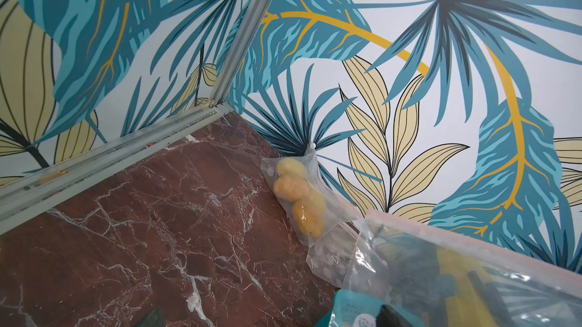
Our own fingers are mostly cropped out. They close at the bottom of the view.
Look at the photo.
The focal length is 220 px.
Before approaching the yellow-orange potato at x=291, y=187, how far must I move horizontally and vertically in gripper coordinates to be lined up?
Right 5.2 cm; down 14.2 cm
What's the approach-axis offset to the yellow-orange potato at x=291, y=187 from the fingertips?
About 41.2 cm
